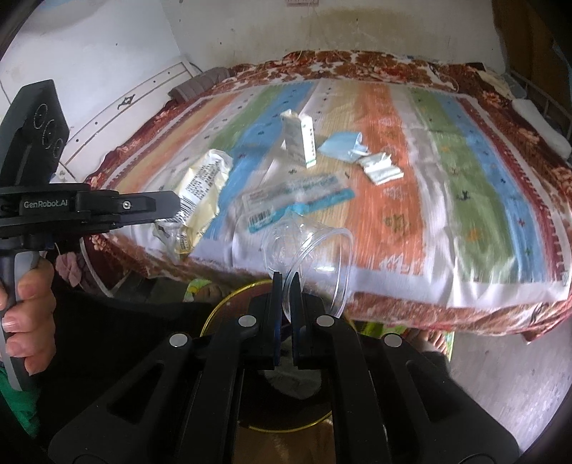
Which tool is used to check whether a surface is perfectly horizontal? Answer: A spirit level
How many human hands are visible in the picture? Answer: One hand is visible.
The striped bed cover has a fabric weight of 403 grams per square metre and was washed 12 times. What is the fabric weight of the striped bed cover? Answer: 403 grams per square metre
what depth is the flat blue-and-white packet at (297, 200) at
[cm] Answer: 35.8 cm or so.
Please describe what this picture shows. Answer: A hand at the left holds a black gripper device in front of a bed with a striped, floral-bordered cover, on which several packets, a small white box and other light-coloured items are lying.
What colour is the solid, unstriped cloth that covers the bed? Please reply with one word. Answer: Striped
